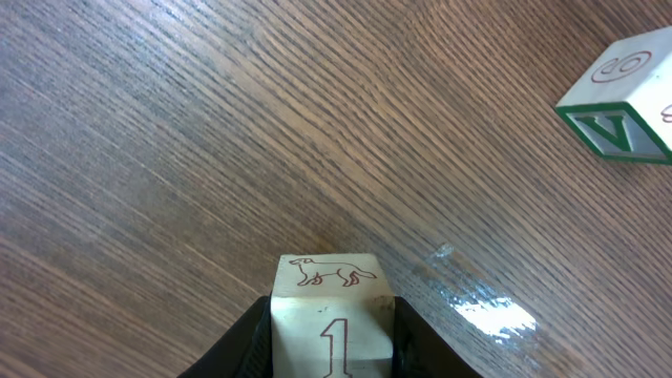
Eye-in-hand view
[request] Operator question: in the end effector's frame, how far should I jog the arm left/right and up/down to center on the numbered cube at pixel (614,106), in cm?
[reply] The sideways and vertical offset from the gripper's axis to the numbered cube at pixel (614,106) is 8.6 centimeters to the right and 5.1 centimeters up.
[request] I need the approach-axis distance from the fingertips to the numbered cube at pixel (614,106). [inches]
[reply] 1.3 inches along the approach axis.
